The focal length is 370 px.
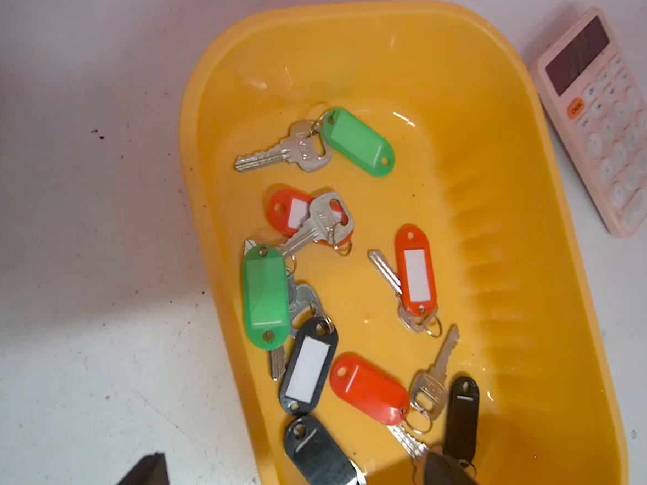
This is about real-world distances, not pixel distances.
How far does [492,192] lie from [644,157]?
0.180 meters

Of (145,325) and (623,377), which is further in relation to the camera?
(623,377)

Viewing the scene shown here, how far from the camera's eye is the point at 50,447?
0.144 m

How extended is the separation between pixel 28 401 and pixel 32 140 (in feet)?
0.355

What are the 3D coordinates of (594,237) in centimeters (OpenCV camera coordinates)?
(19.9, -0.2, 29.2)

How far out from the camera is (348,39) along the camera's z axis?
0.584 ft

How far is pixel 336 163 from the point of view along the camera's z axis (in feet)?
0.720

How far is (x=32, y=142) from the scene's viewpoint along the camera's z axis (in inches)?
6.27

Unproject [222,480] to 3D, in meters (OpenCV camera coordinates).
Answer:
(-0.050, 0.109, 0.169)

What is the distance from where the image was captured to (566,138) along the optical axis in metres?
0.282

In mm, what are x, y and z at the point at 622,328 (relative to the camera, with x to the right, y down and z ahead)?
(220, 62, 289)

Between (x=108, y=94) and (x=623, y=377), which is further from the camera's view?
(x=623, y=377)

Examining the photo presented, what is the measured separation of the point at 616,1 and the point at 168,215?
39.5 cm

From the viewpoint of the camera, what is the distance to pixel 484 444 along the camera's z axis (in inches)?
8.94

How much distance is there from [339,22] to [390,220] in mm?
103

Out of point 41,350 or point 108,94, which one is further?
point 108,94

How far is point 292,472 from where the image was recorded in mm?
182

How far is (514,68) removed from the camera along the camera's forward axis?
7.52 inches

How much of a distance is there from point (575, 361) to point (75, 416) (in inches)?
9.48

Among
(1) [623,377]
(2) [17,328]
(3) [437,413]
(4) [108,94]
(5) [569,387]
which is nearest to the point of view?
(2) [17,328]

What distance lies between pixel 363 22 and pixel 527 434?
224 mm

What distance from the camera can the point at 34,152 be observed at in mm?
159

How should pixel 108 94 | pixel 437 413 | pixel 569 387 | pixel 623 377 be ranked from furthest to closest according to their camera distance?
pixel 623 377, pixel 437 413, pixel 569 387, pixel 108 94
